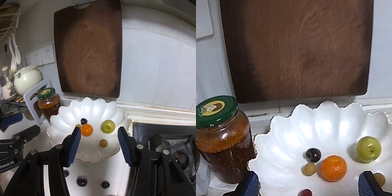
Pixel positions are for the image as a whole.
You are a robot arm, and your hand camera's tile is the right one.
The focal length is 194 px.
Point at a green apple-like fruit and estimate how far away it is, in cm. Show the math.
Position in the image: (369, 149)
Endpoints: (368, 136), (368, 163)
Size in the image = 163 - 136 = 27 px
Physical size ≈ 4.9 cm
Distance from the camera = focal length * physical size / size in the image = 194 * 4.9 / 27 = 35.2 cm
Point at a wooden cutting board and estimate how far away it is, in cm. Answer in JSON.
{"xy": [295, 4], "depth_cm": 27.6}
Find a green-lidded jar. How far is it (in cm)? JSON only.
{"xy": [220, 137], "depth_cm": 26.8}
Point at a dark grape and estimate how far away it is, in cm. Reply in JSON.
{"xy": [313, 154], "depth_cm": 34.9}
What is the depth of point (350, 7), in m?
0.28
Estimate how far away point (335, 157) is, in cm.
32.2
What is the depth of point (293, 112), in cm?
39.7
